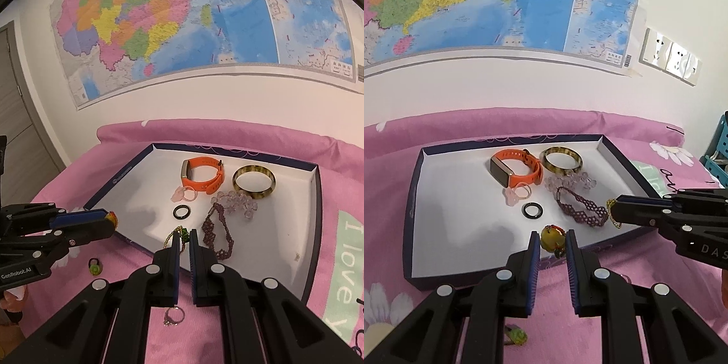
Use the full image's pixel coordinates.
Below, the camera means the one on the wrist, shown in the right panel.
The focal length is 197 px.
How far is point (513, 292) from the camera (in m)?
0.070
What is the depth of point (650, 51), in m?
0.315
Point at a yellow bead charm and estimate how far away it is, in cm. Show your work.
Pixel: (553, 238)
Edges: (553, 224), (553, 253)
Size in pixels = 253 - 224 = 29 px
Physical size ≈ 1.9 cm
Distance from the camera = focal length × physical size / size in pixels = 197 × 1.9 / 29 = 12.9 cm
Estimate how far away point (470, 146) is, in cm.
25.7
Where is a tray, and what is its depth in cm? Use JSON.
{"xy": [420, 204], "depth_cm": 19.3}
